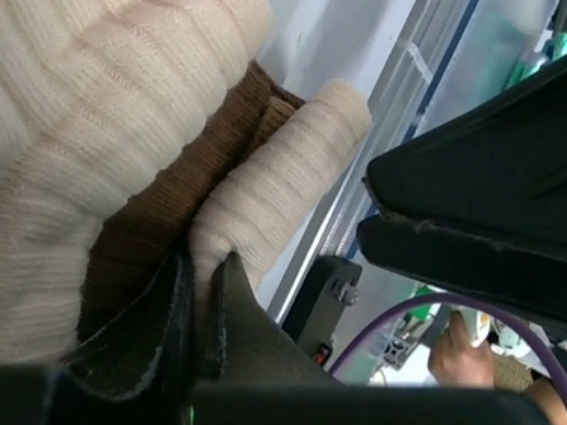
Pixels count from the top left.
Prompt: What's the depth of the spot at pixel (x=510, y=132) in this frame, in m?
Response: 0.144

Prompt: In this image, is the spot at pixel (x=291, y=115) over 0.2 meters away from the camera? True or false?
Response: False

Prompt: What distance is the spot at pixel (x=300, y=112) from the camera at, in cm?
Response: 14.8

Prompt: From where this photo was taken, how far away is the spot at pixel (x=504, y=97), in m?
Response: 0.146

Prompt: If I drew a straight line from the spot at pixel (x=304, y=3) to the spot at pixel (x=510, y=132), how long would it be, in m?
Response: 0.062

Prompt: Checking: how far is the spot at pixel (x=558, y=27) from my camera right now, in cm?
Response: 85.2

